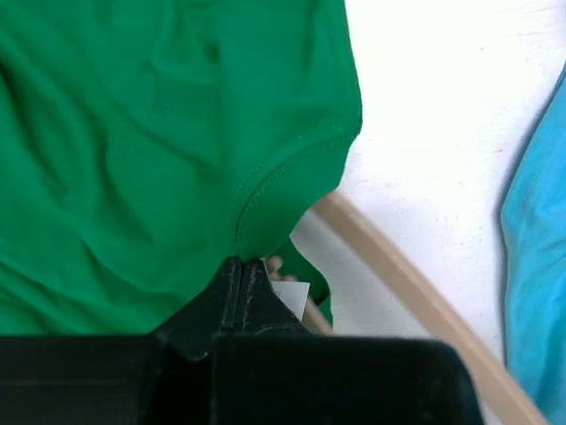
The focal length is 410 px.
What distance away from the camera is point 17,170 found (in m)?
0.258

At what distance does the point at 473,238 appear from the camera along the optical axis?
0.945ft

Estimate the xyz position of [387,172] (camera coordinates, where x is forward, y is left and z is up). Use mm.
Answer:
(280, -70, 27)

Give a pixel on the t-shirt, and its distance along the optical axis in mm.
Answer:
(123, 127), 265 mm

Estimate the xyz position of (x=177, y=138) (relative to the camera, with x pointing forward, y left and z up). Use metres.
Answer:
(0.263, 0.069, 0.048)

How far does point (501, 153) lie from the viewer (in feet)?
0.926

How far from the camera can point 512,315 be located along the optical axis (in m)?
0.284

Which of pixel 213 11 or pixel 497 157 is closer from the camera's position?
pixel 213 11

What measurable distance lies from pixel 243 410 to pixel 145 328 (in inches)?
10.30

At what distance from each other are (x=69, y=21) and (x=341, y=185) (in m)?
0.207

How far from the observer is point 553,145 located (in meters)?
0.265

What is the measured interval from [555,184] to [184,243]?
24.1 centimetres

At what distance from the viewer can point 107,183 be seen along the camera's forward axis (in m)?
0.266

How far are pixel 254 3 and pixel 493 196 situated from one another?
0.205 meters

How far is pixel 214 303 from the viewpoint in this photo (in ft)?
0.321

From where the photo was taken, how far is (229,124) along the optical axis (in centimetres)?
25.1

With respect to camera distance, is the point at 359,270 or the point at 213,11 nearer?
the point at 213,11

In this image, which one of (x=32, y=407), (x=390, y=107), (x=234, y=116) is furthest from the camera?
(x=390, y=107)
